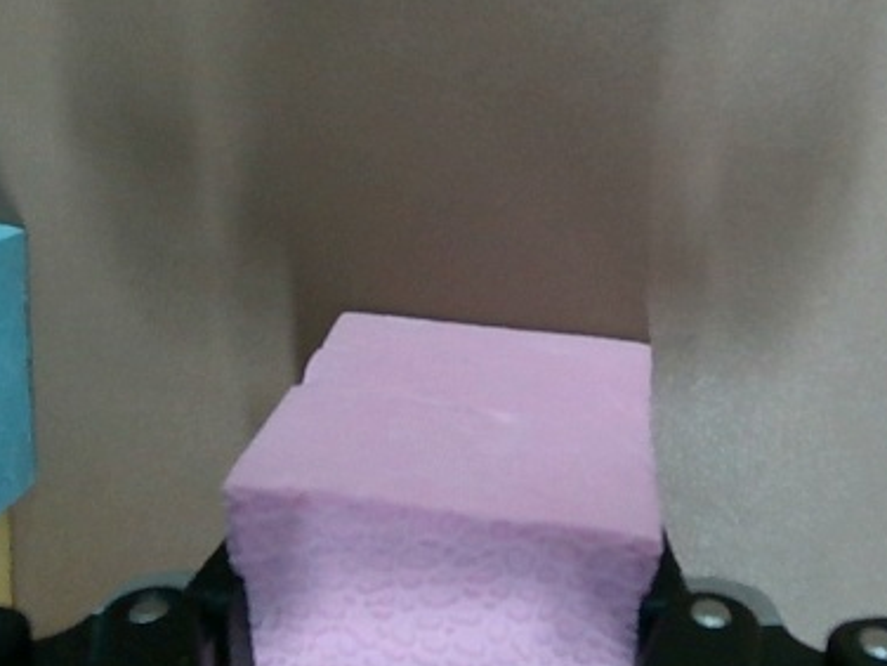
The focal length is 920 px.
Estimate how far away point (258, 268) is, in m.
0.178
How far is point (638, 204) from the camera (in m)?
0.167
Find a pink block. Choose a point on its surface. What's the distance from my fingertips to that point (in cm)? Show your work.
Where the fingertips would meet: at (457, 559), depth ≈ 16.4 cm
Pink block: at (442, 499), depth ≈ 11.8 cm
Forward = object depth − fingertip depth = 11.8 − 16.4 = -4.6 cm
Right of the fingertips ≈ 0.1 cm
Down from the fingertips ≈ -2.5 cm
Distance = √(forward² + right² + down²) = √((-4.6)² + 0.1² + (-2.5)²) = 5.2 cm
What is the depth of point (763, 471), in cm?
17.7
